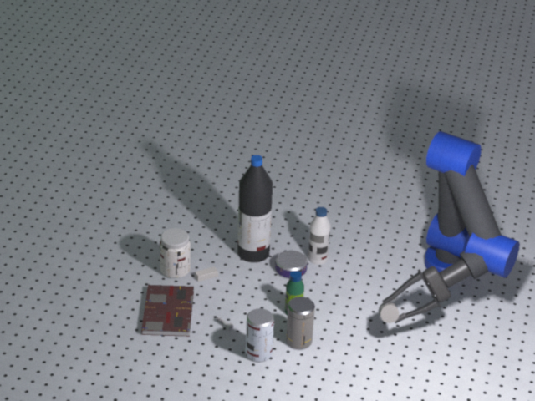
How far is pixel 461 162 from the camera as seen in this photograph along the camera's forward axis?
10.031ft

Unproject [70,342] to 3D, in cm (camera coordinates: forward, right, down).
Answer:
(311.3, -48.6, 35.0)

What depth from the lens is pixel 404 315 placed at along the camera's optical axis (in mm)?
3085

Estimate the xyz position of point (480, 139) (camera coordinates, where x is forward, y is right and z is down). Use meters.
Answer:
(3.910, 0.660, -0.191)

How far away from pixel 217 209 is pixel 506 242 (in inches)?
35.33

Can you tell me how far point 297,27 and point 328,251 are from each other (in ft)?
4.28

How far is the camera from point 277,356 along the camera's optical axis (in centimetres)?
309.7

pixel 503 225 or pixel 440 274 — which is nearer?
pixel 440 274

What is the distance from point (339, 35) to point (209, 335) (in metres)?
1.61

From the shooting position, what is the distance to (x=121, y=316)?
319.6cm

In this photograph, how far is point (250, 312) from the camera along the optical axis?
304.0 centimetres

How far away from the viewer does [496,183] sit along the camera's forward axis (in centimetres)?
372.1

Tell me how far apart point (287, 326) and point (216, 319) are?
0.20m

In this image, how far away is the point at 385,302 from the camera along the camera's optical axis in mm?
3077

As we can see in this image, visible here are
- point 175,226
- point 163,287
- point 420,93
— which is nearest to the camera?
point 163,287

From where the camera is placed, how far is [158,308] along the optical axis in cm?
320.0

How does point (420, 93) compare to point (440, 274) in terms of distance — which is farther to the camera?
point (420, 93)
